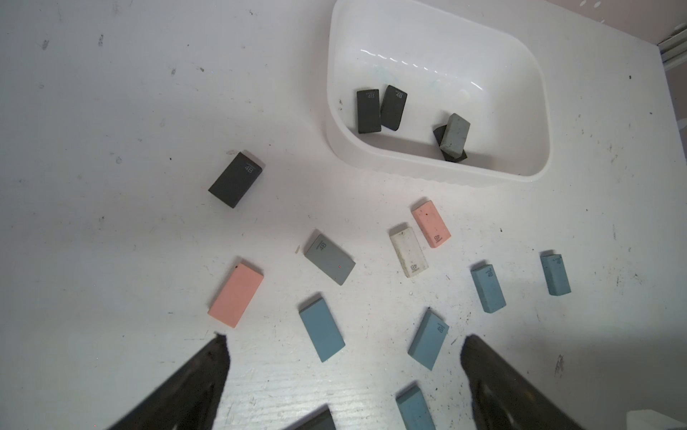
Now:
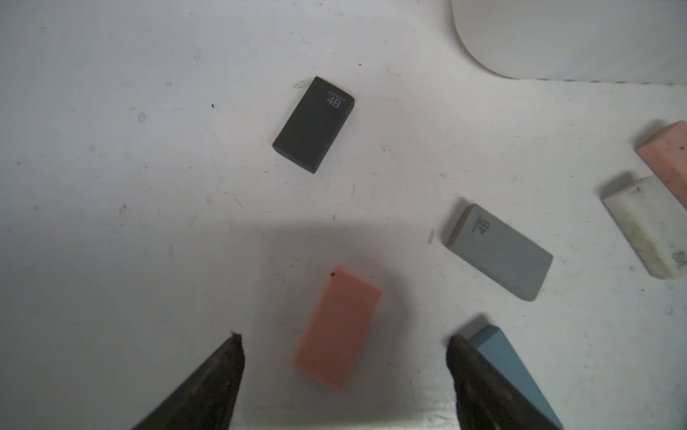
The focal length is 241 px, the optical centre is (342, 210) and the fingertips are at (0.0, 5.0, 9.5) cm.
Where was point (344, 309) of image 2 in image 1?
[240, 285]
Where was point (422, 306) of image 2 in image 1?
[287, 286]
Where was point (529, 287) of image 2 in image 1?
[341, 278]
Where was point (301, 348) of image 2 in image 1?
[213, 306]
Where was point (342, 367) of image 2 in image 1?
[236, 316]
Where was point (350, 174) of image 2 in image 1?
[255, 210]
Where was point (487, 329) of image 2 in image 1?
[317, 299]
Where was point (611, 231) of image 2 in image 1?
[391, 252]
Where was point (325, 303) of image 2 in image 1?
[230, 282]
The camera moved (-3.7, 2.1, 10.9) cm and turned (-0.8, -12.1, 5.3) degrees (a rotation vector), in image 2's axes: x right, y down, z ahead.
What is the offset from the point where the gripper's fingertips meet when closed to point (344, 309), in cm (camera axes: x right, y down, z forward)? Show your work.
In image 1: (240, 285)
Lens distortion: small
Without the rotation = (240, 285) rotated by (0.8, 12.1, -5.3) degrees = (303, 283)
Shift in x = 303 - 344 = -41 px
Pixels from centre = 303 - 342 = -39 px
Depth = (focal length * move right - pixels from centre * move ahead) / shift = (241 * (-3.7) - (-39) * 10.9) / (-41) = (-891.7 - (-425.1)) / (-41) = -466.6 / (-41) = 11.4 cm
Right of the camera ≈ 0.1 cm
Down from the camera ≈ 4.4 cm
From the fingertips = (right, down, depth) - fingertips = (0.1, 4.4, 11.4) - (0.0, 5.0, 9.5) = (0.1, -0.6, 1.9) cm
Between the fingers? no
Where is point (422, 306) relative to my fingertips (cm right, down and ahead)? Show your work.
In image 1: (287, 286)
Lens distortion: small
Without the rotation = (287, 286) rotated by (0.8, 12.1, -5.3) degrees = (346, 283)
Shift in x = 346 - 422 = -76 px
Pixels from centre = 346 - 342 = 4 px
Depth = (focal length * move right - pixels from centre * move ahead) / shift = (241 * (-3.7) - 4 * 10.9) / (-76) = (-891.7 - 43.6) / (-76) = -935.3 / (-76) = 12.3 cm
Right of the camera ≈ 4.1 cm
Down from the camera ≈ 4.6 cm
From the fingertips = (right, down, depth) - fingertips = (4.1, 4.6, 12.3) - (0.0, 5.0, 9.5) = (4.1, -0.4, 2.8) cm
Between the fingers? no
